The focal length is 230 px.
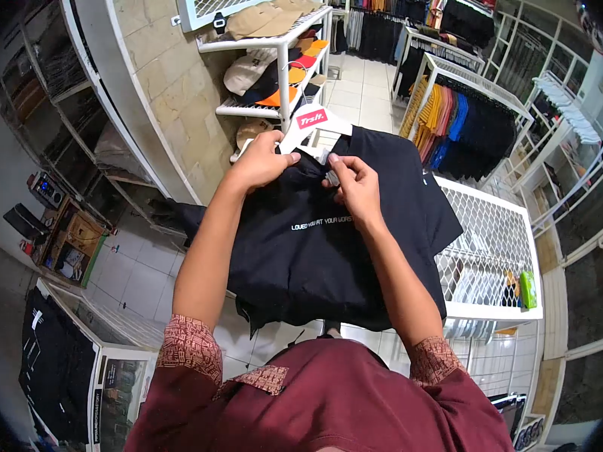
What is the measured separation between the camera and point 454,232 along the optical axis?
0.488m

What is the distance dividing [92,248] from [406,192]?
2.291 meters

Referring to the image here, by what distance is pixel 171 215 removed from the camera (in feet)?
3.671

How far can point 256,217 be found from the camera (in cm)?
47.2

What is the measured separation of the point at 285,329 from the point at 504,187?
2949mm

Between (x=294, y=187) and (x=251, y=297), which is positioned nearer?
(x=294, y=187)

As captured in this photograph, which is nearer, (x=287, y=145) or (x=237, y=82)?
(x=287, y=145)

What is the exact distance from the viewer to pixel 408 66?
6.755ft

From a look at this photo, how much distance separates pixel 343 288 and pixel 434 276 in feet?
0.679

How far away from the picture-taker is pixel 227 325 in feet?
4.459

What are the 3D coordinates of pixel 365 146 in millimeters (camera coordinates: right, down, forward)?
(119, -147, 404)

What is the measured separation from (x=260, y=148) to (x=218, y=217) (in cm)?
11.2

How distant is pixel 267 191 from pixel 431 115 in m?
1.506

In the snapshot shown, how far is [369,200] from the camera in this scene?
1.137 ft

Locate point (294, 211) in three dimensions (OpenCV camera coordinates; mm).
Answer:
(-13, -29, 451)

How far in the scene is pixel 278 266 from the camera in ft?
1.479

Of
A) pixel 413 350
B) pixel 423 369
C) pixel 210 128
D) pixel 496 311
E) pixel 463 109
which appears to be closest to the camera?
pixel 423 369

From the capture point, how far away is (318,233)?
0.429 m

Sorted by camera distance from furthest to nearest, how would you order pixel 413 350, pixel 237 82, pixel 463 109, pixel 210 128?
pixel 463 109 → pixel 210 128 → pixel 237 82 → pixel 413 350

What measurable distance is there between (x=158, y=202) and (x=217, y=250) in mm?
1009

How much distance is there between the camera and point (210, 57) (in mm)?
574

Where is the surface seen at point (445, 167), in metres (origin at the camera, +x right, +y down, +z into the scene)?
(1.336, -0.540, 1.812)

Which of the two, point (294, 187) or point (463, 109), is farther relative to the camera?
point (463, 109)
